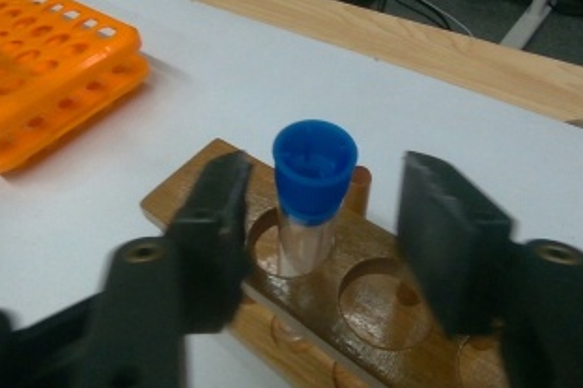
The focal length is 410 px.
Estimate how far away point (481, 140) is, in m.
0.243
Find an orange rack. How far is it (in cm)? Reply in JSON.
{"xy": [49, 58], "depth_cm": 25.6}
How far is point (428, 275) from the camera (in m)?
0.081
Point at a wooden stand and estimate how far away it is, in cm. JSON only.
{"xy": [346, 323], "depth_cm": 9.5}
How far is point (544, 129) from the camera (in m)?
0.245
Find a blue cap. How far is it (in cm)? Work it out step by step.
Pixel: (314, 152)
Opposite edges: (314, 120), (314, 224)
Apparent span = 224 - 120 = 104 px
True span: about 2.2 cm
Distance from the camera = focal length * true span / apparent span = 410 * 2.2 / 104 = 8.7 cm
